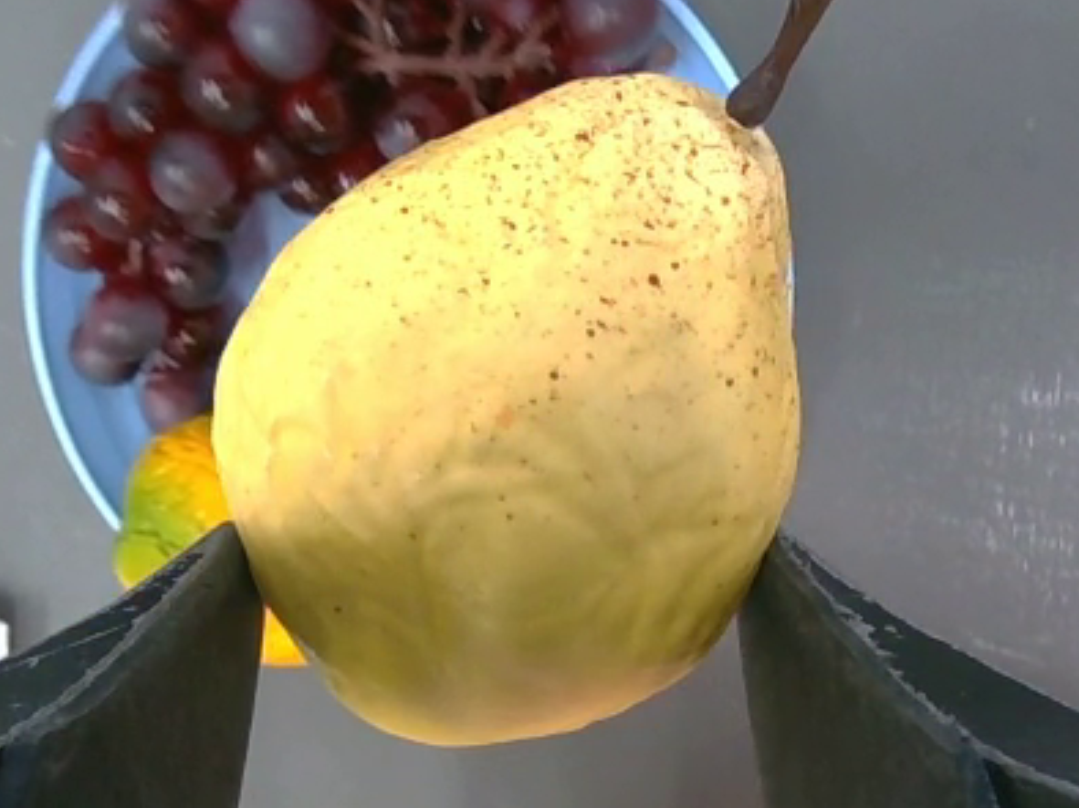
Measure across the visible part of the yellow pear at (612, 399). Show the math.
Actual span ~ 6.4 cm
Endpoints: (477, 122), (724, 627)
Span in the image = sqrt((724 - 477)**2 + (627 - 122)**2) = 562 px
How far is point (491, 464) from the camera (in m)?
0.107
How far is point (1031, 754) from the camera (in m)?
0.075
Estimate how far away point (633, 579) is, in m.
0.112
